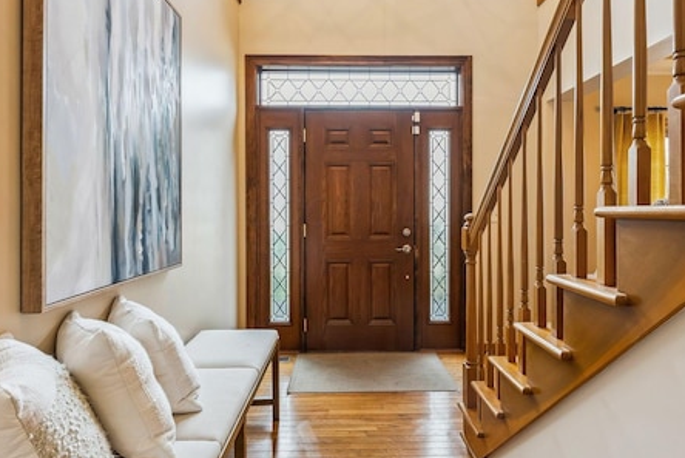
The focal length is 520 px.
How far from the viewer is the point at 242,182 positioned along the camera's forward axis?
4363 millimetres

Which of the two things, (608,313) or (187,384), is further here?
(187,384)

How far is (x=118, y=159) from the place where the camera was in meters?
1.93

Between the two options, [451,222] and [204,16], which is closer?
[204,16]

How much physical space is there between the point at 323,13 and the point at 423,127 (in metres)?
1.29

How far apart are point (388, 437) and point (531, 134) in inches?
102

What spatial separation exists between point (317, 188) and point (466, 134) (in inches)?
53.2

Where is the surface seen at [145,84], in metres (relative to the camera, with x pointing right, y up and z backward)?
(-0.83, 0.61, -2.19)

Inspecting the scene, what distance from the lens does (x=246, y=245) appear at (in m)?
4.41

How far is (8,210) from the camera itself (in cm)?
137

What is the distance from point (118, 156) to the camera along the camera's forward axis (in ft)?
6.32

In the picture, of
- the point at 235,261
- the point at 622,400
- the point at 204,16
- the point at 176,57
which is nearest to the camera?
the point at 622,400

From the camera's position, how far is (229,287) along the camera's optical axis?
4023mm

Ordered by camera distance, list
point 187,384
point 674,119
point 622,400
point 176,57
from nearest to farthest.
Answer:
point 674,119 < point 622,400 < point 187,384 < point 176,57

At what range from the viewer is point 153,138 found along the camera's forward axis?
2.30 meters

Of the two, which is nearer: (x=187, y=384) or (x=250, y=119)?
(x=187, y=384)

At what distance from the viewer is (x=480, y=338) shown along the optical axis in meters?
2.87

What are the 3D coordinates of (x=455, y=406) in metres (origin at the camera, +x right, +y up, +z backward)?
(0.70, -1.09, -3.23)

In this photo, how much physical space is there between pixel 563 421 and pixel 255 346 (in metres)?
1.68

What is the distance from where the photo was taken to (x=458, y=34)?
14.4ft

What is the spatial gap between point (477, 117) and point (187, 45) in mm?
2526

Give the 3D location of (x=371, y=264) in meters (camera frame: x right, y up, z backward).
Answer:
(0.25, -0.30, -4.46)

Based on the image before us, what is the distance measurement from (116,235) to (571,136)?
3.71 metres
